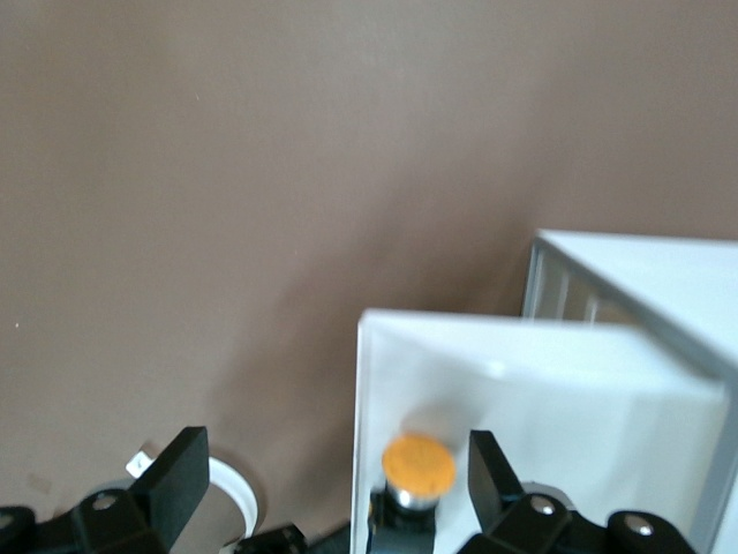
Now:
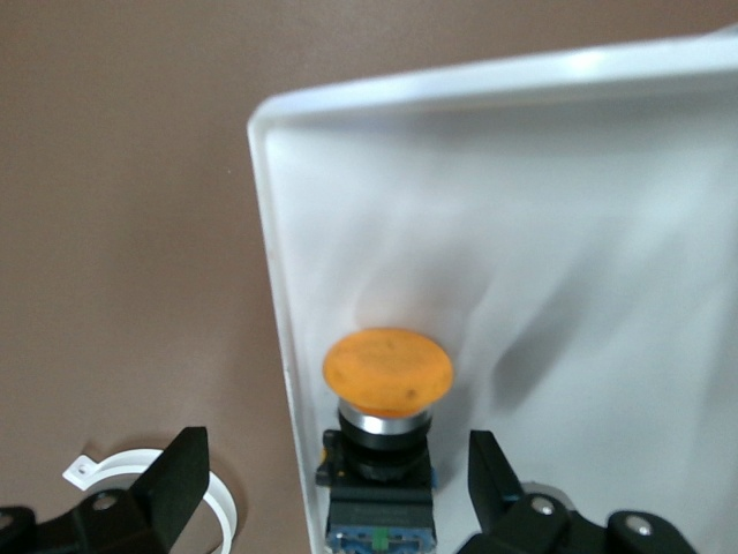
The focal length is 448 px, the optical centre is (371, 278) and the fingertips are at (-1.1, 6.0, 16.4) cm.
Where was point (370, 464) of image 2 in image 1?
[401, 519]
